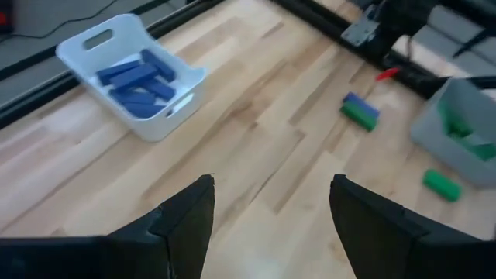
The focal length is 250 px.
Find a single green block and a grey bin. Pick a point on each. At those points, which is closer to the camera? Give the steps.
Single green block: pixel (442, 184), depth ≈ 44.7 cm
Grey bin: pixel (461, 123), depth ≈ 51.2 cm
Comparison: 44.7 < 51.2
Closer to the camera: single green block
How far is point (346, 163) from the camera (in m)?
0.452
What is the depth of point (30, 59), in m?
1.427
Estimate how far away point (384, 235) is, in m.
0.068
